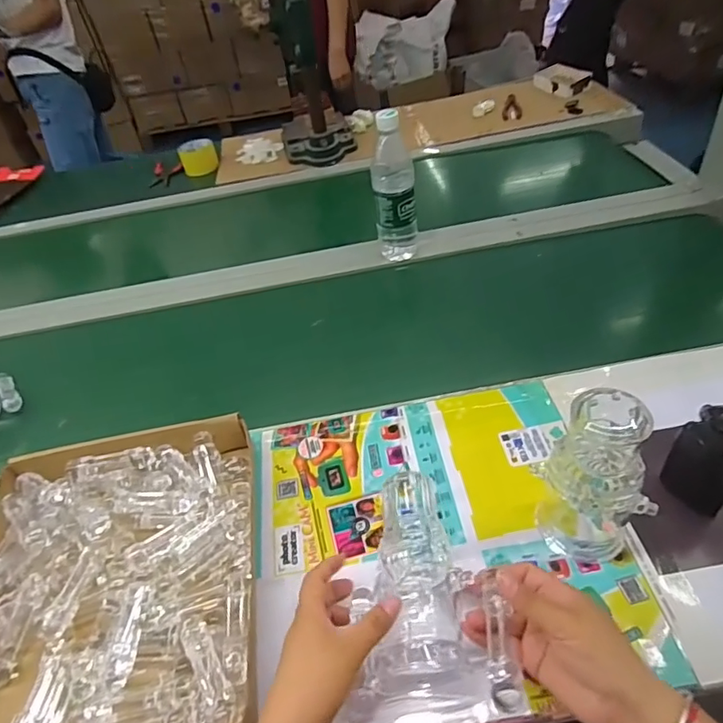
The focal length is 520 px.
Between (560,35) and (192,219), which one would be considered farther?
(192,219)

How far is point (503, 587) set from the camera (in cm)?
39.3

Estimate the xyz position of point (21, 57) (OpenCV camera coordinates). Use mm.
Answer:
(-1112, -995, 1698)

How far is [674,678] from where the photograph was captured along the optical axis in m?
0.410

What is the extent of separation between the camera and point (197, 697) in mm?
419

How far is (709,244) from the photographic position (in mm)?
888

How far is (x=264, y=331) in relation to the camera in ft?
3.208

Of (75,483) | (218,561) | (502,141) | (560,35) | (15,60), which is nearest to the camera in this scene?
(218,561)

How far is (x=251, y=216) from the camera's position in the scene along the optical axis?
99.75 inches

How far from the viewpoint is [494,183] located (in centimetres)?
255.9

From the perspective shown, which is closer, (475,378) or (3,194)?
(475,378)

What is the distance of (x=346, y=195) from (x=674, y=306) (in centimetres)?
81.7

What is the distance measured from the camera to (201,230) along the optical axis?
2.645 metres

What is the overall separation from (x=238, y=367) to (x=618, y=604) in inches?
28.87

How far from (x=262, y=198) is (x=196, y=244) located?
0.503 m

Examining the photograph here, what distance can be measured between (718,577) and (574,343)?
821mm

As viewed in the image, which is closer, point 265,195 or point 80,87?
point 80,87

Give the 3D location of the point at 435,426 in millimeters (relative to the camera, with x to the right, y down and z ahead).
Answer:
(87, 76, 606)

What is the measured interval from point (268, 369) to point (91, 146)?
1484 mm

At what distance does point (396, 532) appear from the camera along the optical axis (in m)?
0.472

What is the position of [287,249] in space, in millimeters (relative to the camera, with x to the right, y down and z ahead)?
(-363, -551, 2554)

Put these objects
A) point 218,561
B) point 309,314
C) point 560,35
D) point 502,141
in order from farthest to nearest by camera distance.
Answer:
point 560,35 > point 502,141 > point 309,314 > point 218,561

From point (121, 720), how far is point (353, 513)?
25.7cm
